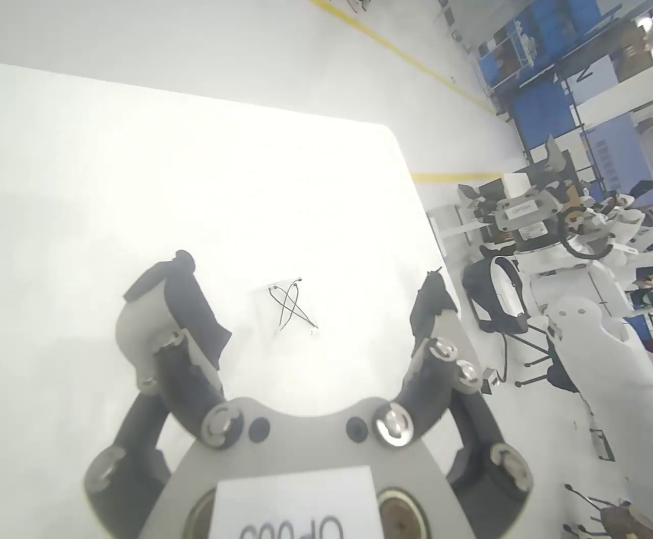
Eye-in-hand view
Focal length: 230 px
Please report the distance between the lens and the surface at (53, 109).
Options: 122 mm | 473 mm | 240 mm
240 mm
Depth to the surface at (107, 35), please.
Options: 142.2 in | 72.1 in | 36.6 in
36.6 in
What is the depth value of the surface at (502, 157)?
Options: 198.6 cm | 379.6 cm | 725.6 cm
379.6 cm
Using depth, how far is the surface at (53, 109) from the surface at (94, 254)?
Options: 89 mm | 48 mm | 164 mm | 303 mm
164 mm
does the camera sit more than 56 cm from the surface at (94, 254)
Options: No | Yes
No
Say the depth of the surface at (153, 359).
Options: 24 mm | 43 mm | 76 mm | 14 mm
76 mm
